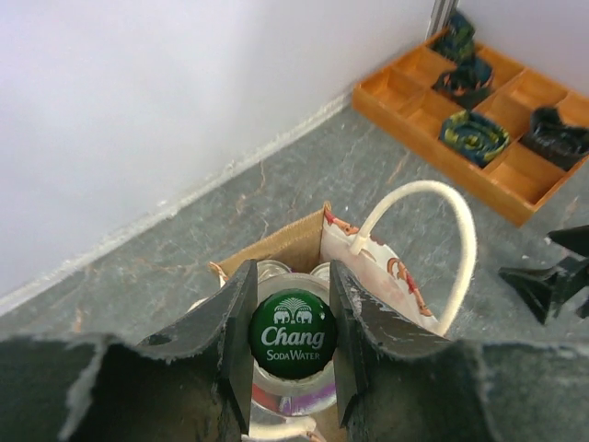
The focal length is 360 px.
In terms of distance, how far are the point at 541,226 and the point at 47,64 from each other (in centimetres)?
63.3

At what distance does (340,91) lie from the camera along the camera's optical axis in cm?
63.4

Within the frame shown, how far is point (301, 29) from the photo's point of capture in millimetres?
485

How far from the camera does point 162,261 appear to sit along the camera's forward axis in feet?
1.67

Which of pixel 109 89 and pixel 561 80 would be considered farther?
pixel 561 80

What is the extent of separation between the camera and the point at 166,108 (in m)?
0.43

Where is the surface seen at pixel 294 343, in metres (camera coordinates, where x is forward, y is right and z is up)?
(0.105, -0.002, -0.036)

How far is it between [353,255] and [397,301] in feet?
0.21

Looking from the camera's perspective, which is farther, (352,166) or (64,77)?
(352,166)

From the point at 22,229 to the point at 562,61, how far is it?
0.83 meters

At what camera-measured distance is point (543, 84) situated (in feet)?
2.02

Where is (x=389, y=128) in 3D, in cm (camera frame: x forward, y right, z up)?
(61.0, 15.3, 15.6)

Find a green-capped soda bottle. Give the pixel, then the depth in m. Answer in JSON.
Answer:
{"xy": [293, 336], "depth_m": 0.105}

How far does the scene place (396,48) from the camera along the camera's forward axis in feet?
2.16

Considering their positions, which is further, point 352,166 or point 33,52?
point 352,166

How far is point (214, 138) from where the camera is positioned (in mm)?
515

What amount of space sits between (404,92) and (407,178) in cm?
18.7

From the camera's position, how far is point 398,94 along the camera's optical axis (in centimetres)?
66.1
